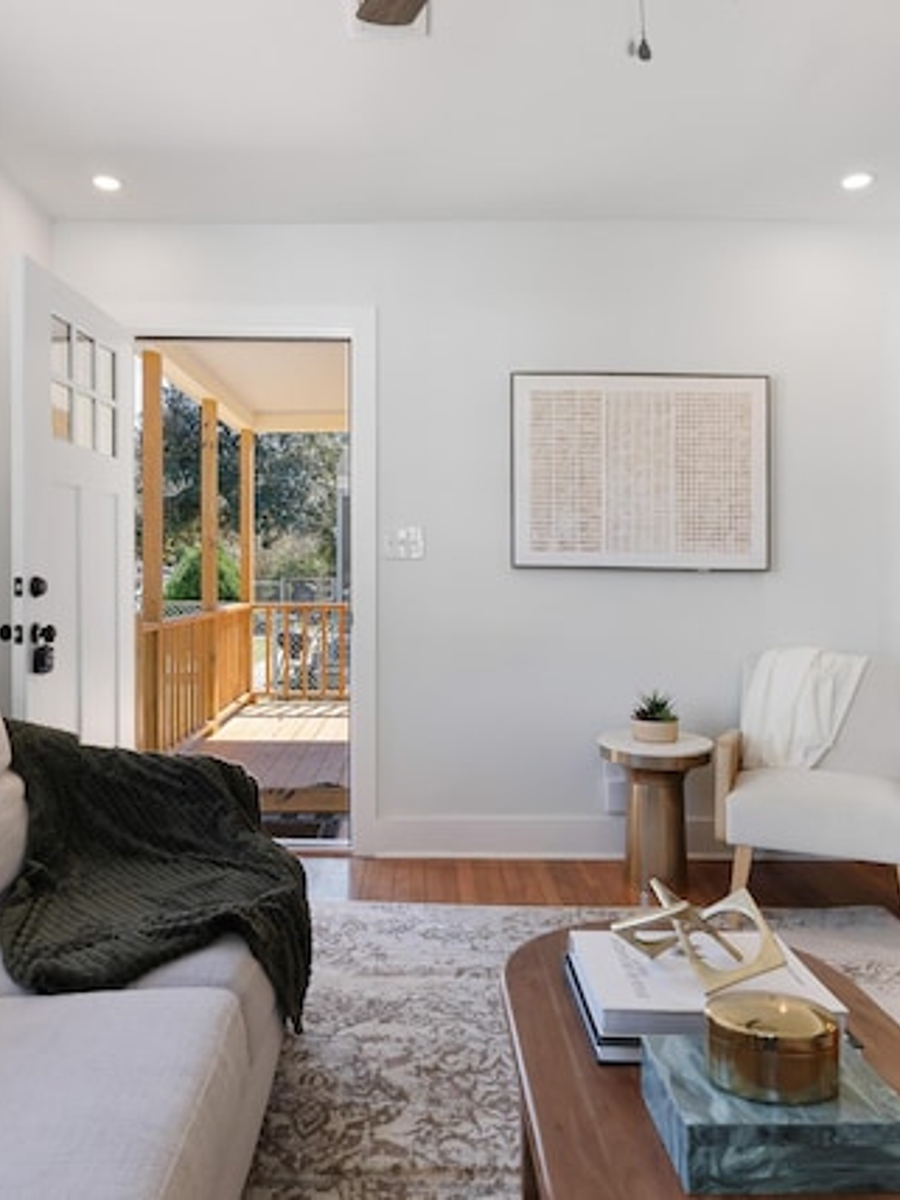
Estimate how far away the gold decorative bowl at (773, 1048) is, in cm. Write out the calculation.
Edge pixels: (705, 1047), (841, 1047)
Physical span ~ 15.2 cm
Apparent span = 841 - 705 = 136 px
Focal length ~ 860 px
Depth = focal length * physical span / apparent span = 860 * 15.2 / 136 = 96.1 cm
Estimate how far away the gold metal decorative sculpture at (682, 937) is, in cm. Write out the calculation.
Edge pixels: (649, 880), (784, 965)
Physical span ~ 23.6 cm
Apparent span = sqrt((784 - 649)**2 + (965 - 880)**2) = 160 px
Depth = focal length * physical span / apparent span = 860 * 23.6 / 160 = 126.8 cm
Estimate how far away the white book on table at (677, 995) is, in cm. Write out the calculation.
Edge pixels: (583, 1002), (842, 1002)
Physical span ~ 36.2 cm
Apparent span = 842 - 583 = 259 px
Depth = focal length * physical span / apparent span = 860 * 36.2 / 259 = 120.2 cm
